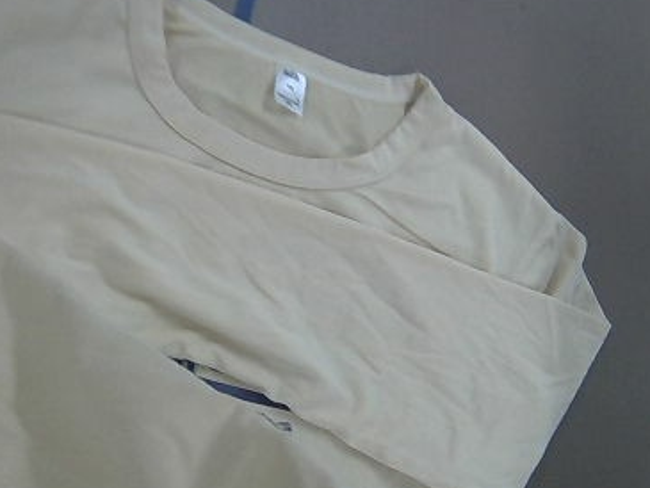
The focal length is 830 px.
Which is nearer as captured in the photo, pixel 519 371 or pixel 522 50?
pixel 519 371

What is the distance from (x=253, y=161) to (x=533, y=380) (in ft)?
0.734

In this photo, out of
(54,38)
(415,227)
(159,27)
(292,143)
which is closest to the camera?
(54,38)

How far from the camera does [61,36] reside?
41.5 cm

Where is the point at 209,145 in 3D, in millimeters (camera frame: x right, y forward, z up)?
(-62, 445, 52)

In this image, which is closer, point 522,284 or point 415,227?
point 415,227

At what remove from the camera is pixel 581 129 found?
577 millimetres

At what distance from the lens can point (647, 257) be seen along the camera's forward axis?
594mm

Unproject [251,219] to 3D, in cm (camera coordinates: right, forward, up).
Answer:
(-4.0, 45.2, 1.3)

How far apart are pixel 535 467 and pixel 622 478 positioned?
7.8cm

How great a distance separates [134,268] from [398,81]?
200mm

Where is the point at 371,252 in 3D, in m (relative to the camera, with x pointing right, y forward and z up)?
(0.027, 0.484, -0.005)

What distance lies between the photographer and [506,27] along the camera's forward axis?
0.555 m

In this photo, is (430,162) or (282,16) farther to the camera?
(430,162)

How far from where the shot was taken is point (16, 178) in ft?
1.297

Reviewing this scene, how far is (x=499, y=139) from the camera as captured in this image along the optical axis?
0.542 metres

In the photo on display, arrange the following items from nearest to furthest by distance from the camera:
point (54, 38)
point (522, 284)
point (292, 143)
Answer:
point (54, 38) < point (292, 143) < point (522, 284)

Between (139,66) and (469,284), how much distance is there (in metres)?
0.232

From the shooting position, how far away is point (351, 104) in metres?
0.492

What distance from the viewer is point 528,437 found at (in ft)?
1.667

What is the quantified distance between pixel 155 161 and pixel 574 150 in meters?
0.293

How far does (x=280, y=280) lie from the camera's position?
1.496 feet

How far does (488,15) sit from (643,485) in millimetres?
335
